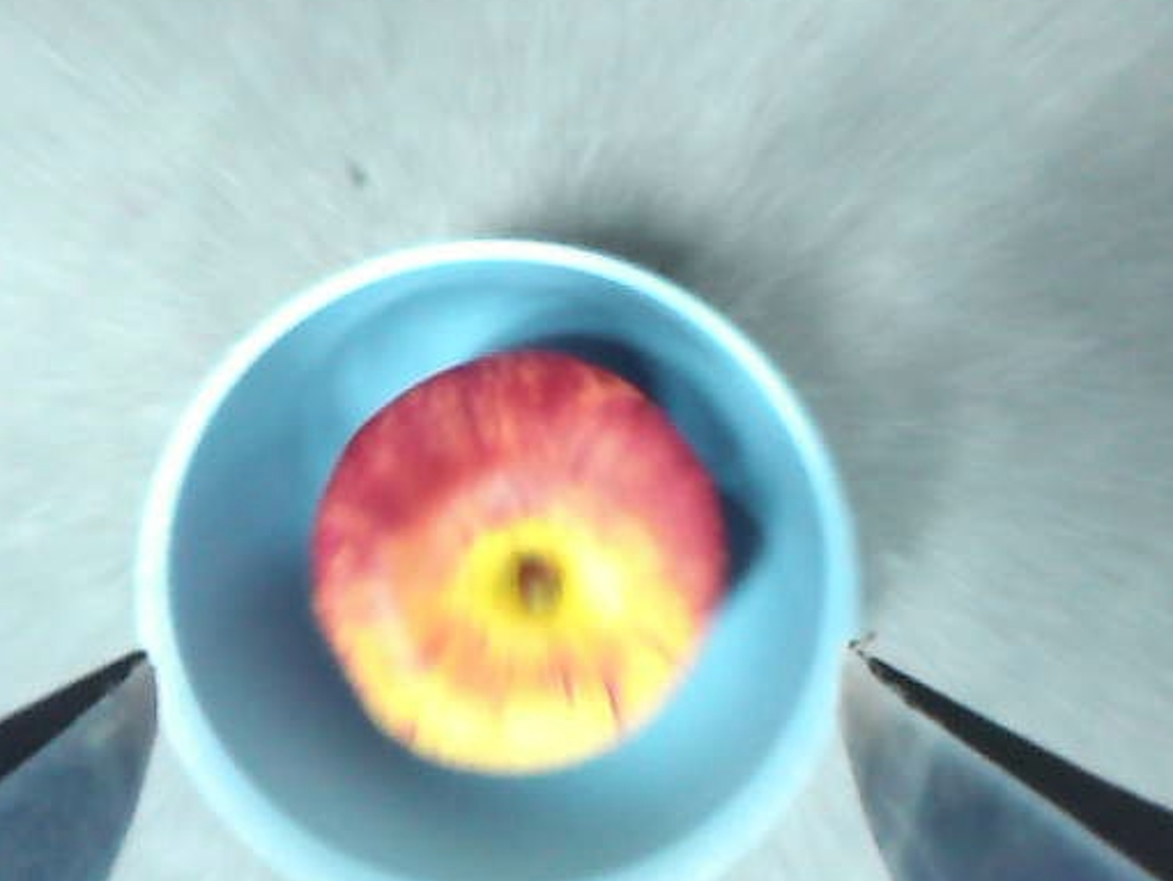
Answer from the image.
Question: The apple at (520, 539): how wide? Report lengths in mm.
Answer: about 68 mm

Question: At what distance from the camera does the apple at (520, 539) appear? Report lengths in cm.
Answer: about 16.4 cm

